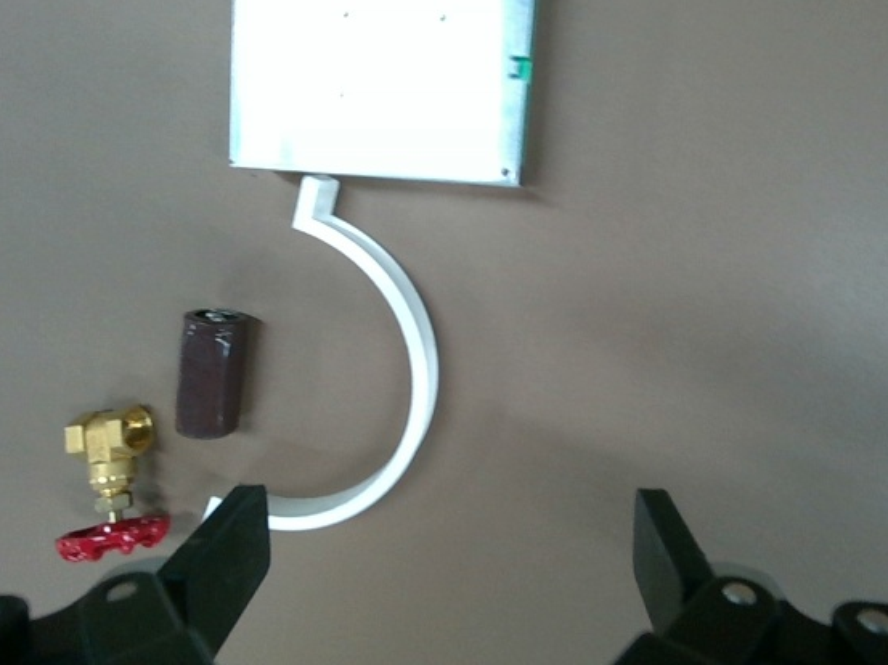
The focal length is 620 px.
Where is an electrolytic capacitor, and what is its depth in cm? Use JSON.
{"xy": [217, 373], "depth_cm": 30.9}
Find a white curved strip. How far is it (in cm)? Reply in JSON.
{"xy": [424, 362], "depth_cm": 29.4}
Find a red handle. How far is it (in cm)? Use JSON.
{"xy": [113, 538], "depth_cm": 30.9}
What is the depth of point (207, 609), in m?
0.120
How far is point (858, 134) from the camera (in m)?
0.278
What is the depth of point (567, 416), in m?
0.311
